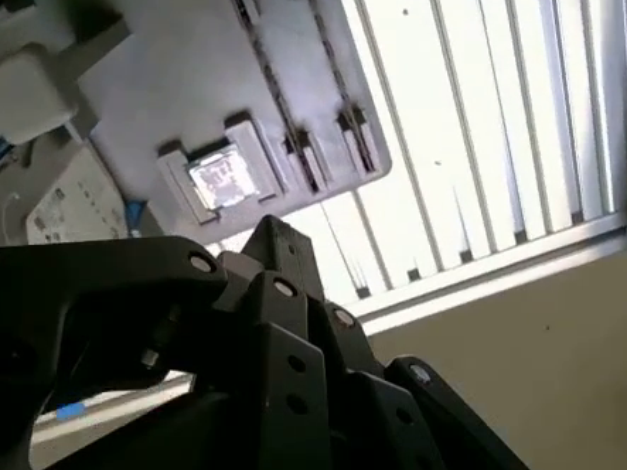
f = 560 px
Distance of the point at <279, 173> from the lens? approximately 0.361 m
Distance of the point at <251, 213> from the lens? approximately 0.375 m
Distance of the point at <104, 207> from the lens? approximately 0.327 m
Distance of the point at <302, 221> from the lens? approximately 0.392 m
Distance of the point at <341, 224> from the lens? approximately 0.398 m
